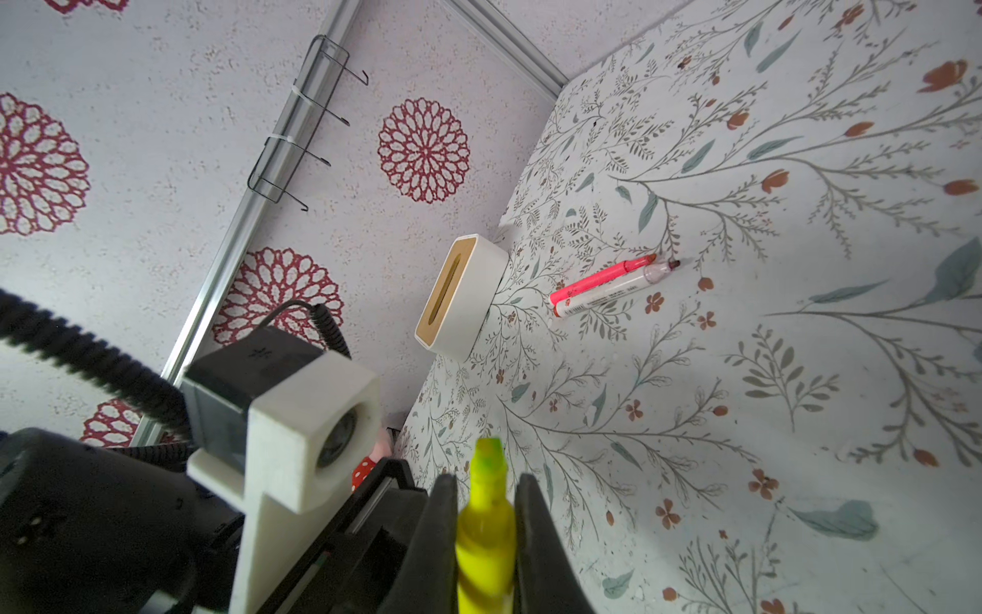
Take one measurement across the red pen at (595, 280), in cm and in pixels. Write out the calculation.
Physical size ≈ 11.2 cm
Edges: (550, 300), (655, 254)
Size in pixels = sqrt((655 - 550)^2 + (300 - 254)^2) = 115 px
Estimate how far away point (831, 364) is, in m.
0.17
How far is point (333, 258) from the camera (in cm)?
61.6
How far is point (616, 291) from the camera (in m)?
0.29
